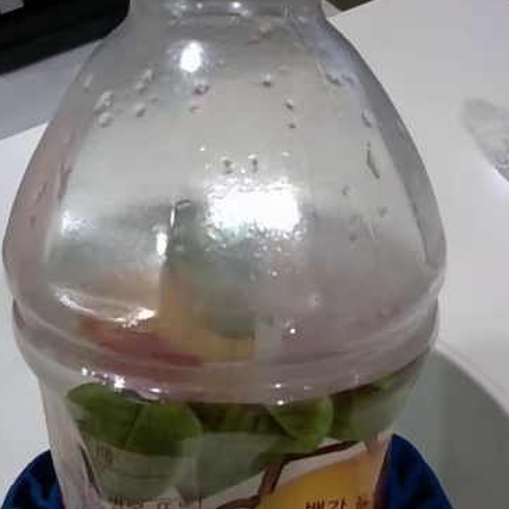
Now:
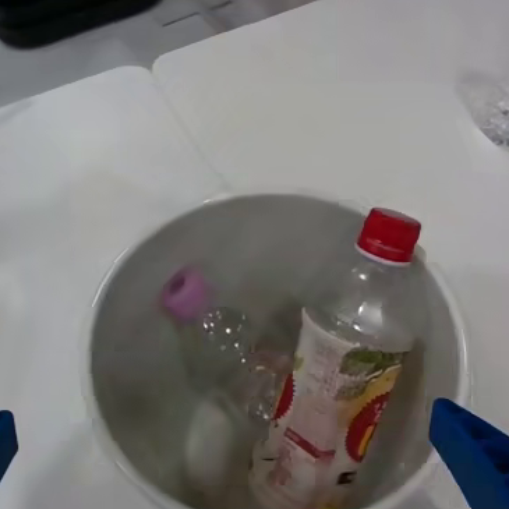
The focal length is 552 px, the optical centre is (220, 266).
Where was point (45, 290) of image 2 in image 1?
[7, 387]
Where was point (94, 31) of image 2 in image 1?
[63, 55]
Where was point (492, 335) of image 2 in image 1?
out of view
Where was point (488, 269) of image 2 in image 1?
out of view
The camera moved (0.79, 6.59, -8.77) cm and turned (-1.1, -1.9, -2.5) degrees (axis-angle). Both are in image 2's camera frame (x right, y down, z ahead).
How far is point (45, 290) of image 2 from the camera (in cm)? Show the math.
In image 1: (7, 387)
Lens distortion: small
With the camera's turn undone = (7, 387) rotated by (1.1, 1.9, 2.5) degrees = (24, 366)
Shift in y = 366 - 290 = 76 px
Pixels from centre = 366 - 266 = 100 px
Depth = (focal length × move down - pixels from centre × move ahead) / shift = (552 × 6.59 - 100 × (-8.77)) / 76 = (3637.68 - (-877)) / 76 = 4514.68 / 76 = 59.4 cm
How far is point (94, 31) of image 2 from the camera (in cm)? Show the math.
In image 1: (63, 55)
Lens distortion: small
With the camera's turn undone = (63, 55) rotated by (1.1, 1.9, 2.5) degrees = (91, 38)
Shift in y = 38 - 31 = 7 px, too small to triangulate
Estimated depth ≈ 224.5 cm
